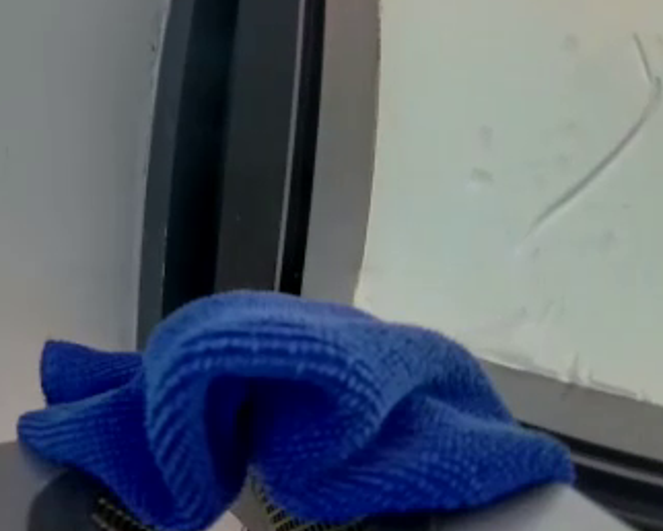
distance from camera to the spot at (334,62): 126 millimeters
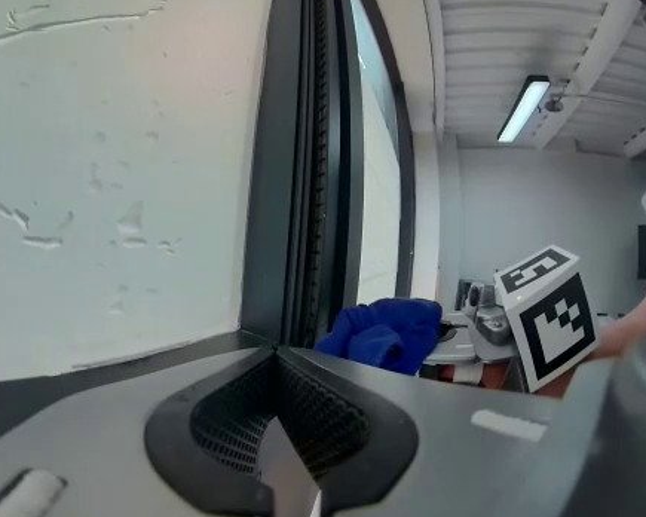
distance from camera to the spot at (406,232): 1891 millimeters
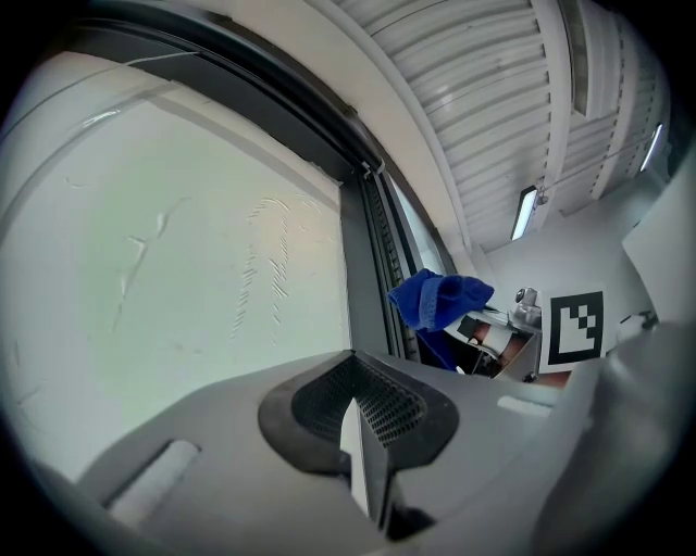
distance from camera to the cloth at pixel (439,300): 139 millimeters
